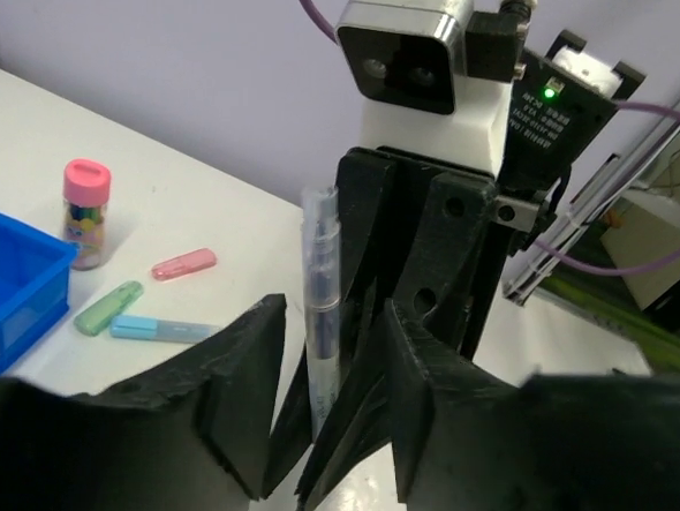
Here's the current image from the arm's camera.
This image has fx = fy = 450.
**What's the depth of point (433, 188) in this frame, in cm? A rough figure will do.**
About 16 centimeters.

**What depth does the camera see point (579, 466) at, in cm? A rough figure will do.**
About 3 centimeters.

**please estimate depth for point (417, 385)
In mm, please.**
About 79 millimeters.

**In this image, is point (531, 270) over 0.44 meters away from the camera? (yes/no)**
Yes.

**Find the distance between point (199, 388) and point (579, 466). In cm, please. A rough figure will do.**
About 6 centimeters.

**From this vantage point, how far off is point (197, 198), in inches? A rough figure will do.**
About 27 inches.

